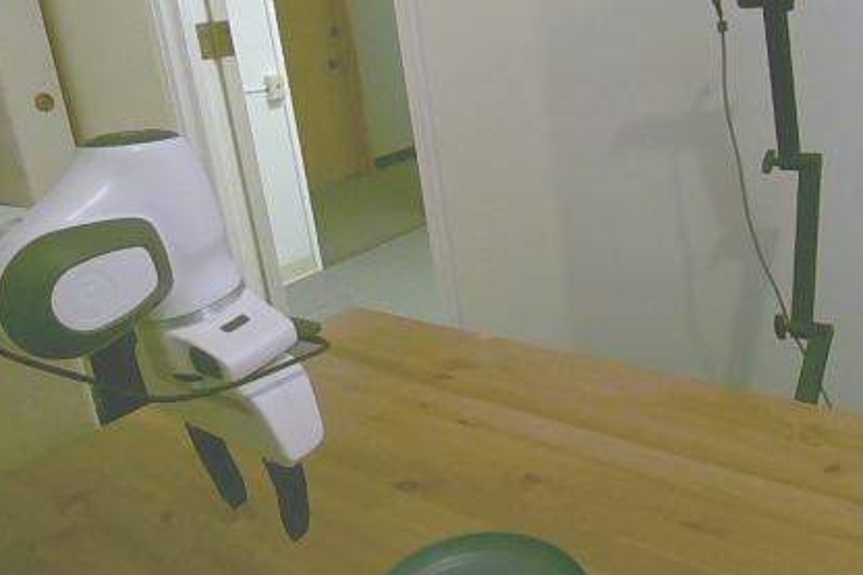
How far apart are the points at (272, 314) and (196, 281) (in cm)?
6.1
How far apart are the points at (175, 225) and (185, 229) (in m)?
0.008
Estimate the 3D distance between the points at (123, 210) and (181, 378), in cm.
15.4
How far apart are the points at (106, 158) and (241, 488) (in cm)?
34.0
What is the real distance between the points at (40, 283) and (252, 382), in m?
0.157
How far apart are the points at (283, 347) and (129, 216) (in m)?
0.143
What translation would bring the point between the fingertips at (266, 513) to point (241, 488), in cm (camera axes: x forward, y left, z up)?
2.6, 2.9, 1.3
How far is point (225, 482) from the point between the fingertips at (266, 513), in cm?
4.8
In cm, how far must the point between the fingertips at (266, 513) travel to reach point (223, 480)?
5.0
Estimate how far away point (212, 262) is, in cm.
60.0
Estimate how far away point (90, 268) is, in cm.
51.3
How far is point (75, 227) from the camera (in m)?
0.519
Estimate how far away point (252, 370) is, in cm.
57.9
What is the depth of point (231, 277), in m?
0.615
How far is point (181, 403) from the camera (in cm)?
68.0
